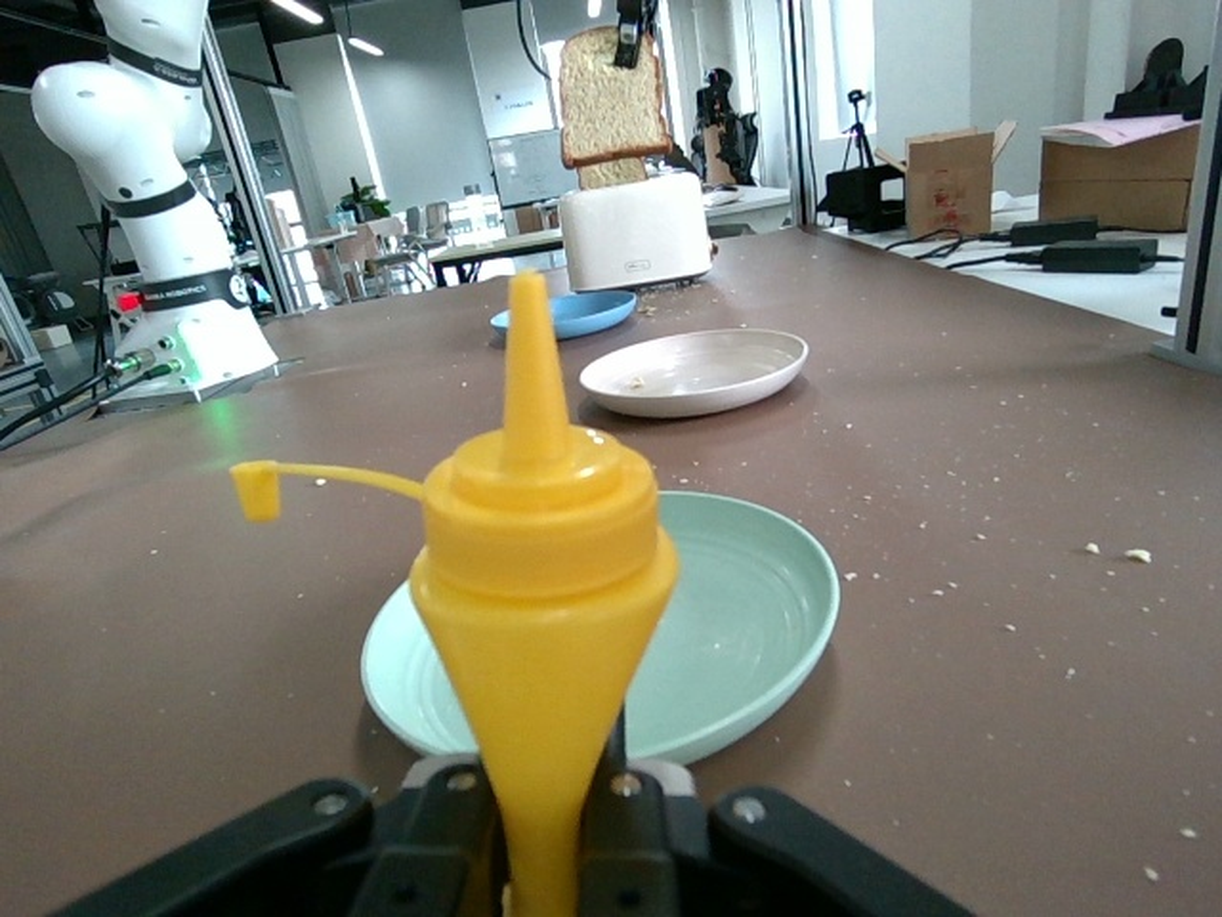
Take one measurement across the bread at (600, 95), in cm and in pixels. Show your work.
Actual size ≈ 15.1 cm
Opposite edges: (561, 101), (661, 86)
Apparent size = √((661 − 561)² + (101 − 86)²) = 101 px
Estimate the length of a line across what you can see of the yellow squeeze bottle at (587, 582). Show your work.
Actual size ≈ 3.7 cm
Opposite edges: (429, 632), (675, 555)
Apparent size = √((675 − 429)² + (632 − 555)²) = 258 px
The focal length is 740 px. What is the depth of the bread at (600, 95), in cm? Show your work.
Distance = focal length × actual size ÷ apparent size = 740 × 15.1 ÷ 101 = 110.6 cm
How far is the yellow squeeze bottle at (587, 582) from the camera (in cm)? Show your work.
Distance = focal length × actual size ÷ apparent size = 740 × 3.7 ÷ 258 = 10.6 cm
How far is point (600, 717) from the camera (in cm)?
11.1
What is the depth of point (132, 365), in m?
0.954
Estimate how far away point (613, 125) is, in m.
1.107
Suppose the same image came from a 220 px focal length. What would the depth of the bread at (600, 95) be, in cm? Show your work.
Distance = focal length × actual size ÷ apparent size = 220 × 15.1 ÷ 101 = 32.9 cm
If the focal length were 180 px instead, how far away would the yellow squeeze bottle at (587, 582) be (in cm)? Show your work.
Distance = focal length × actual size ÷ apparent size = 180 × 3.7 ÷ 258 = 2.6 cm
